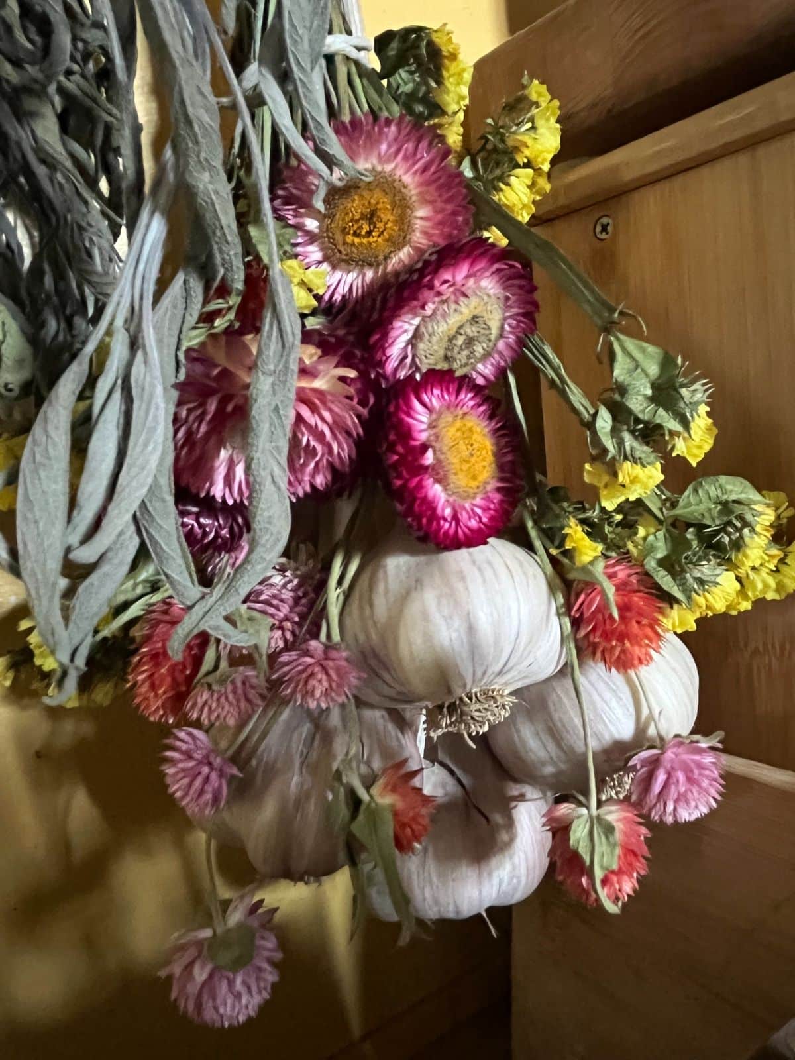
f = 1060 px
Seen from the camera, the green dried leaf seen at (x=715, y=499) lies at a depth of 31cm.
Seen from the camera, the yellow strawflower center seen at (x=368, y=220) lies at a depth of 27cm.
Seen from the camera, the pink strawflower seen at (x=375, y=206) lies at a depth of 27cm.
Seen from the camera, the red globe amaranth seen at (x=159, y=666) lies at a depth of 28cm.
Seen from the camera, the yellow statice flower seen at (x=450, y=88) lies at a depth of 32cm.
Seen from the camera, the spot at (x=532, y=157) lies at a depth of 31cm.
